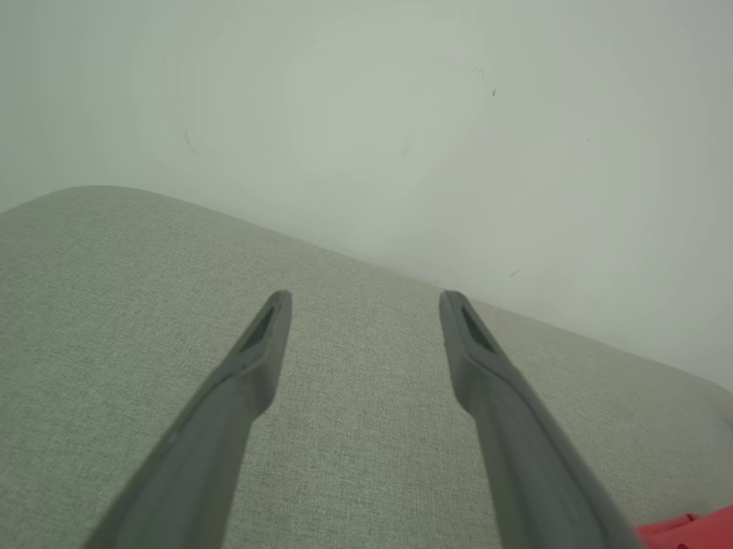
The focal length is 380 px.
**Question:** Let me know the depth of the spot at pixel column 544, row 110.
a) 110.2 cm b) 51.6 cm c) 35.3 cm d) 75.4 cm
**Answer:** b

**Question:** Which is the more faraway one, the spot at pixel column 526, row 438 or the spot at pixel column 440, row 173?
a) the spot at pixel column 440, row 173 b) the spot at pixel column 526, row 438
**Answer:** a

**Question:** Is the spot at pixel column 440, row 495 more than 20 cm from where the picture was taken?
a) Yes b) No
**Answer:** a

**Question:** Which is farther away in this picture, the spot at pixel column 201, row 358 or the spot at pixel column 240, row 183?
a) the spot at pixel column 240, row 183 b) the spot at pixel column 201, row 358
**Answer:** a

